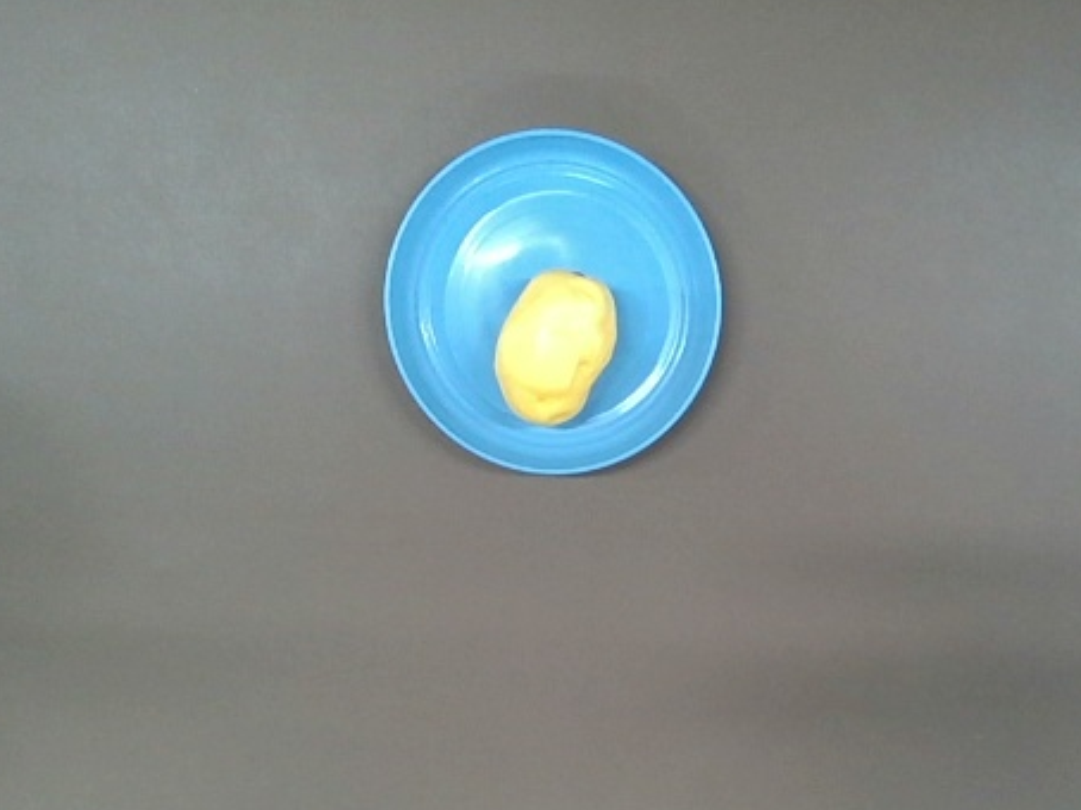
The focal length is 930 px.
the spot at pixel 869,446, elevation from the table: 0.000 meters
